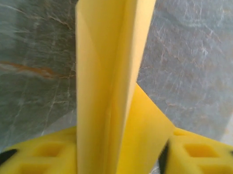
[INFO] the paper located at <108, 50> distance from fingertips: 4.5 centimeters
